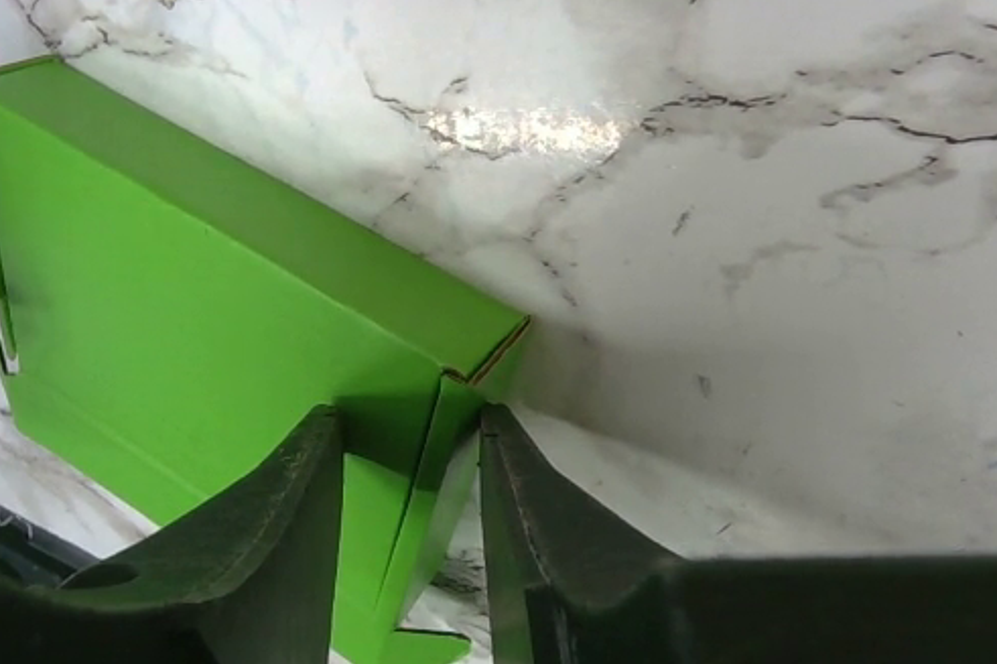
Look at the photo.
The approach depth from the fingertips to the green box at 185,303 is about 2.4 centimeters.
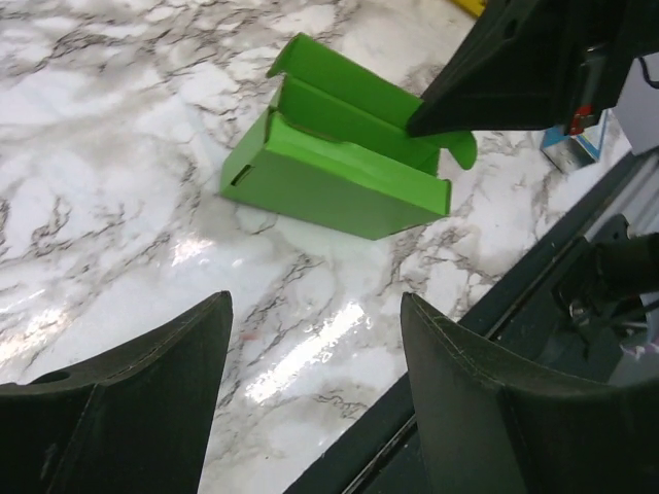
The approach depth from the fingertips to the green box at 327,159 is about 9.6 centimeters.
